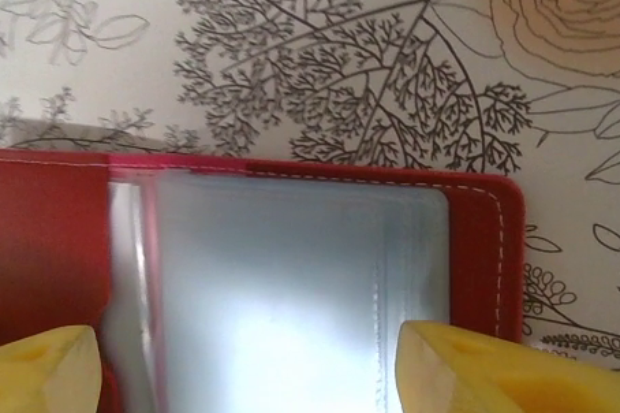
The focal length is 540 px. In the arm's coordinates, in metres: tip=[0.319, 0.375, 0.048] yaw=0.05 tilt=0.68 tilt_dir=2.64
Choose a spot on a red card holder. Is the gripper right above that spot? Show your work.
Red card holder: at (41, 203)
Going straight down, the gripper lands at: (315, 299)
Gap right in the image ~ -0.086 m
Gap up in the image ~ 0.012 m
Image right, in the arm's axes = (cos(yaw), sin(yaw)) = (cos(0.05), sin(0.05)) = (0.999, 0.050)
Image up, in the arm's axes = (-sin(yaw), cos(yaw)) = (-0.050, 0.999)
Move = gap right * image right + gap up * image up = -0.086 * (0.999, 0.050) + 0.012 * (-0.050, 0.999) = (-0.087, 0.008) m
Goal = tip + move = (0.319, 0.375) + (-0.087, 0.008) = (0.232, 0.383) m
Distance to move = sqrt((-0.087)**2 + 0.008**2) = 0.087 m
Lined up (within 0.02 m)? 0.087 >= 0.02, so no
